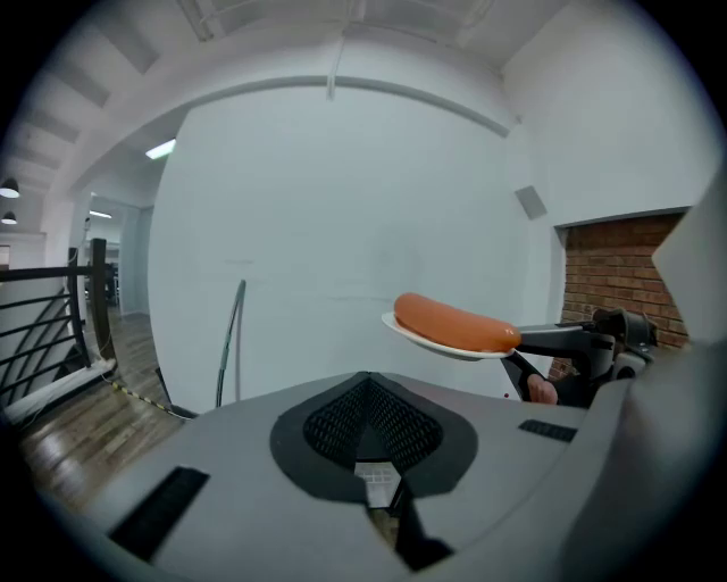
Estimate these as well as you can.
Question: Say whether the spot at (248, 238) is located less than 1600 mm from the camera that shot this.
Answer: Yes

Question: Please tell me the depth of the spot at (437, 377) as seen from the camera.
Answer: 827 mm

Question: The spot at (292, 301) is how far from the camera?
Answer: 707 mm

Question: Please report the distance between the lens and the spot at (261, 217).
Answer: 655 mm

